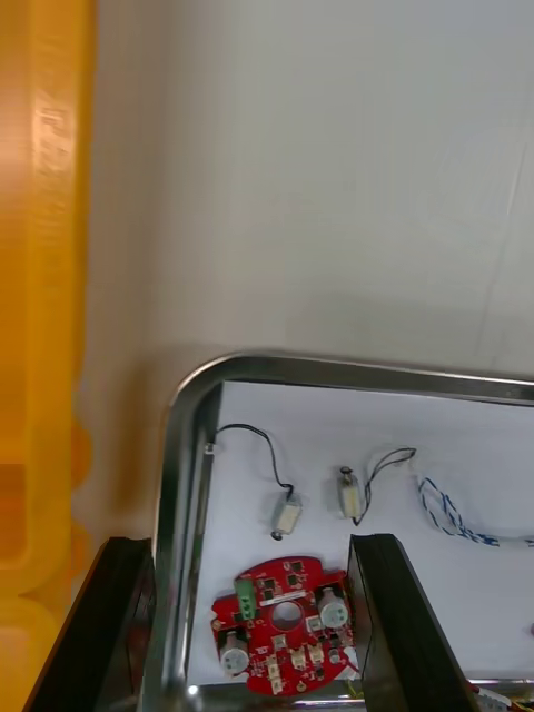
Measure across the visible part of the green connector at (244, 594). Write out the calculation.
Actual size ≈ 2.2 cm
Edges: (242, 579), (249, 618)
Apparent size = √((249 − 242)² + (618 − 579)²) = 40 px
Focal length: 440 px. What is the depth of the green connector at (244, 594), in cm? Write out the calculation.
Distance = focal length × actual size / apparent size = 440 × 2.2 / 40 = 24.2 cm
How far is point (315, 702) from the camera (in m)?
0.29
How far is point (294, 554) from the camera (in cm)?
26.3
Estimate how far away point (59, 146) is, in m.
0.14
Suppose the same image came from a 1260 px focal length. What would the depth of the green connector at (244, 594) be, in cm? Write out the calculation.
Distance = focal length × actual size / apparent size = 1260 × 2.2 / 40 = 69.3 cm
